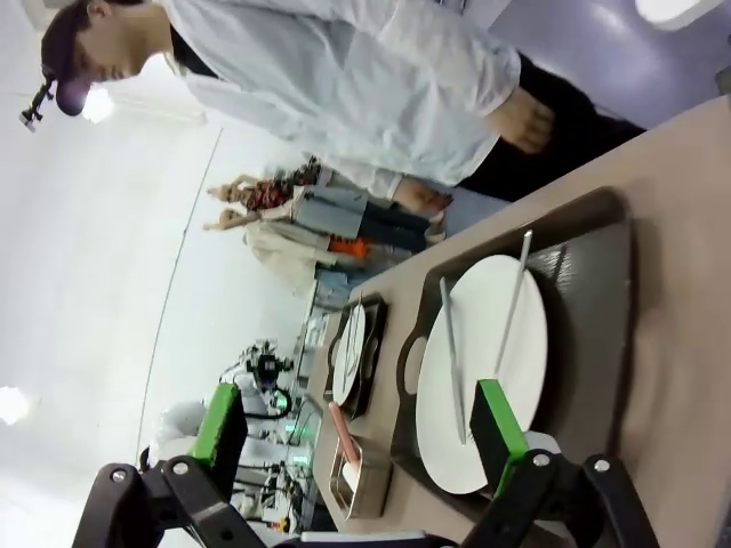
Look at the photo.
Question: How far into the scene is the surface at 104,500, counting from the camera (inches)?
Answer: Roughly 2.7 in from the viewpoint.

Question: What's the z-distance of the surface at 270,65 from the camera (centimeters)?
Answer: I'd estimate 57.3 cm.

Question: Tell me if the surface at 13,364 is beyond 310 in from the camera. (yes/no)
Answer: No

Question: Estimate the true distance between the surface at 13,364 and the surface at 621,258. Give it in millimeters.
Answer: ~6247 mm

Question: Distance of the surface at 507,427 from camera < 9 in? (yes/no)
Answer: Yes

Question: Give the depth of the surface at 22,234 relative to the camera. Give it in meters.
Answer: 4.188 m, roughly.

